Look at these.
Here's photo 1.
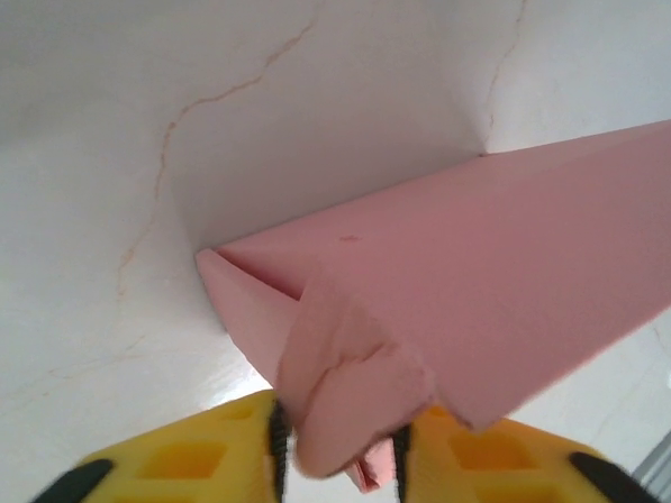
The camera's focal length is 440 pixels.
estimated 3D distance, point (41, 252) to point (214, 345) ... 7.1 centimeters
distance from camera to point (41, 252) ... 14.5 centimeters
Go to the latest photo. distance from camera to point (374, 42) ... 18.7 centimeters
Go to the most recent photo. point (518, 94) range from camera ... 23.3 centimeters
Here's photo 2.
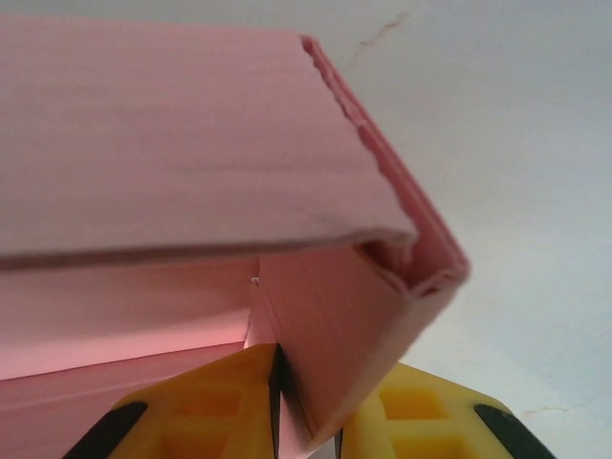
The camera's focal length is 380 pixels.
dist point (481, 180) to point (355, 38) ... 6.6 centimeters
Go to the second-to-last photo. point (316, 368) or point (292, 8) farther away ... Point (292, 8)
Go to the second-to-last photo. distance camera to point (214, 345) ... 18.1 centimeters
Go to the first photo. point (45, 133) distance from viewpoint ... 13.9 centimeters
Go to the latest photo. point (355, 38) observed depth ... 11.7 centimeters
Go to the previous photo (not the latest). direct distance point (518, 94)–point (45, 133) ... 21.7 centimeters
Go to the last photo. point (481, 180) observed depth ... 13.5 centimeters
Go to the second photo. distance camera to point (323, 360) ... 6.9 centimeters
